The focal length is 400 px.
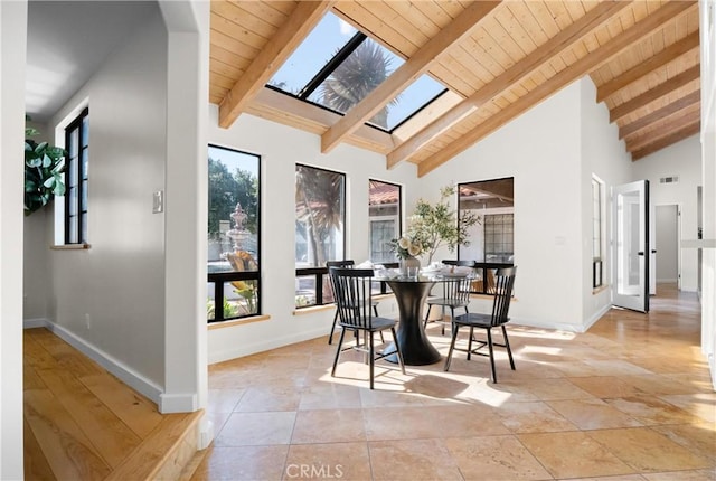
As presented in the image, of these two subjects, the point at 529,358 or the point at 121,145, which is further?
the point at 529,358

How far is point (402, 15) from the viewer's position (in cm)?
335

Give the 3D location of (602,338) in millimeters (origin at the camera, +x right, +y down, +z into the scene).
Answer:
(2809, 1125, 4613)

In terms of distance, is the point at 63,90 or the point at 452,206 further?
the point at 452,206

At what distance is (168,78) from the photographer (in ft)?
7.09

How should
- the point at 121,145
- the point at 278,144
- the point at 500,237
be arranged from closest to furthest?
the point at 121,145
the point at 278,144
the point at 500,237

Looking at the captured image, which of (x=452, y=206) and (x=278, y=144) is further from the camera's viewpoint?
(x=452, y=206)

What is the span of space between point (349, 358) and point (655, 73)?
17.9ft

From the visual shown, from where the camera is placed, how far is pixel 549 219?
519 centimetres

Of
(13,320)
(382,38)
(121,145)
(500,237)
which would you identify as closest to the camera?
(13,320)

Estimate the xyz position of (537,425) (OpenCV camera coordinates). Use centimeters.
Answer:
(108, 111, 241)

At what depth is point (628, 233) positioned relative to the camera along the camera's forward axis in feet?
21.5

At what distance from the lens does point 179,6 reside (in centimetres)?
201

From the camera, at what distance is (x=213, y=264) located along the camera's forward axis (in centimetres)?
373

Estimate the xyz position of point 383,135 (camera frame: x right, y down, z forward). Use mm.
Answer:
(337, -1402, 5383)

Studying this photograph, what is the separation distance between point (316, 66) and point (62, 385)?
329 cm

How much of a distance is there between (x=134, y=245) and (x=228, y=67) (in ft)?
5.47

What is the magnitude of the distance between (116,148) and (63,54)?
0.98 m

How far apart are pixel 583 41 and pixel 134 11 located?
4.34m

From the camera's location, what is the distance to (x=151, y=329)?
232 centimetres

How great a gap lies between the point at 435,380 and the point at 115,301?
2424mm

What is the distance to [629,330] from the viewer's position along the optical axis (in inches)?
198

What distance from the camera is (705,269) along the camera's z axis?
387 cm
